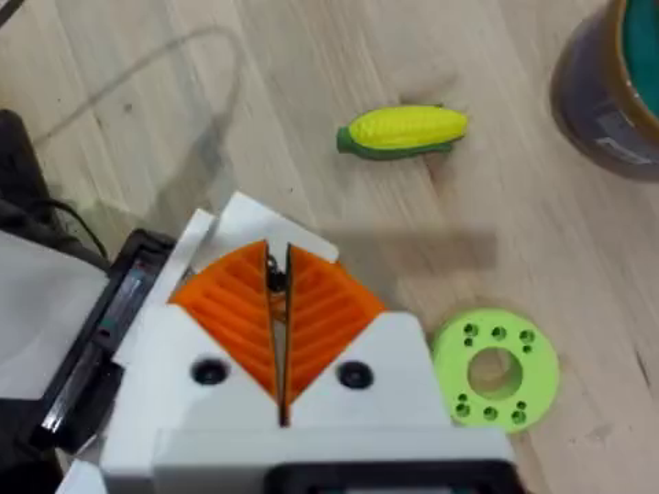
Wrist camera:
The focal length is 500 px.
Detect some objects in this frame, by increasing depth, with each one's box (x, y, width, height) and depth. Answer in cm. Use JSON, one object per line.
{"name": "yellow toy corn", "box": [336, 106, 132, 53], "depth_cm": 34.1}
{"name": "green round plastic part", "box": [432, 309, 127, 123], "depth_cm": 35.0}

